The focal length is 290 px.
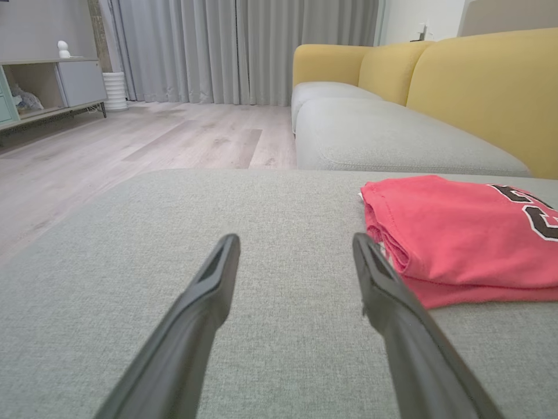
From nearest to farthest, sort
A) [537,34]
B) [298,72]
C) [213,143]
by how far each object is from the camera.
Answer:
[537,34]
[213,143]
[298,72]

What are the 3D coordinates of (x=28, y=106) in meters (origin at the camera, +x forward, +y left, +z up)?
(1.950, 1.686, 0.691)

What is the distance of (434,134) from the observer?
776mm

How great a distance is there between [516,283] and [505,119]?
827mm

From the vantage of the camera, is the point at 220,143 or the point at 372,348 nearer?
the point at 372,348

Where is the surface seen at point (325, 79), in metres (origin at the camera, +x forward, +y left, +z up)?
(2.565, -0.425, 1.171)

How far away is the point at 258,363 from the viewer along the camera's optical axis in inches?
6.61

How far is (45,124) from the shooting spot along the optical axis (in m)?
2.291

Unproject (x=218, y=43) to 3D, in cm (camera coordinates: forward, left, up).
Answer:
(320.6, 66.6, 182.7)

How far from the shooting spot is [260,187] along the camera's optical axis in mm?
397

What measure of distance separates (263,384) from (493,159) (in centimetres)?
74.8

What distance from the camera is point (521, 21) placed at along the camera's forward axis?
1.098 m

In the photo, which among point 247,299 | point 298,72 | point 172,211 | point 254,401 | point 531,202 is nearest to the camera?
point 254,401

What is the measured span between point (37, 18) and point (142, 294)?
2.986 m

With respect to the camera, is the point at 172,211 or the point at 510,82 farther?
the point at 510,82

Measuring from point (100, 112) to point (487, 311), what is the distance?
11.057 ft

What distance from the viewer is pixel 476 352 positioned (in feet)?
0.560

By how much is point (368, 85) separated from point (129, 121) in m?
1.986

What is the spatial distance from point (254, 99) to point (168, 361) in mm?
3656

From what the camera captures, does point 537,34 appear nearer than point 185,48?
Yes

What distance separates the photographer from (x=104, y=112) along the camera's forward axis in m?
2.584

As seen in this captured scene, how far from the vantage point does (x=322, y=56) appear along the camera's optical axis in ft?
8.189

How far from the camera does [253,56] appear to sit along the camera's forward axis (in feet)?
10.682
